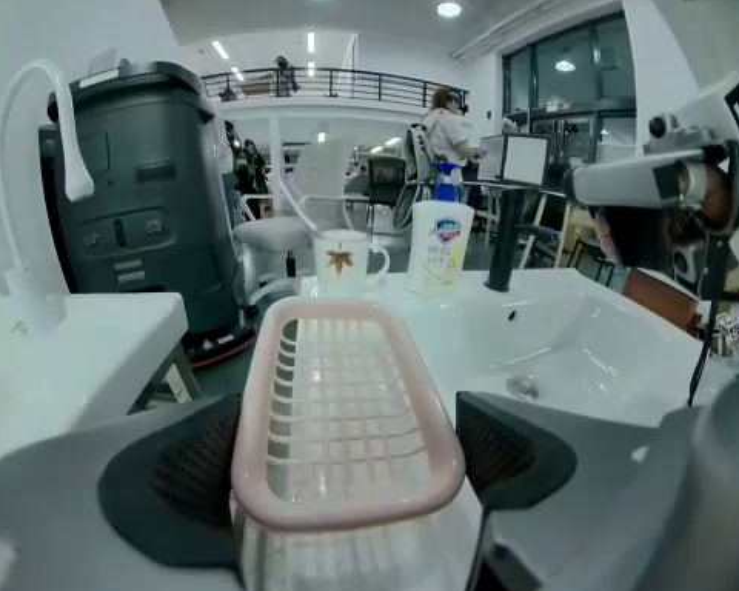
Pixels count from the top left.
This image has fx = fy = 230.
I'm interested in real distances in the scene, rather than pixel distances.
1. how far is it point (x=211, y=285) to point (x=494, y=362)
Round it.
I get 83 centimeters.
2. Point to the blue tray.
I'd need a view that shows the blue tray, and this one doesn't.
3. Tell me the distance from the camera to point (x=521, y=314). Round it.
Roughly 37 centimeters from the viewpoint.
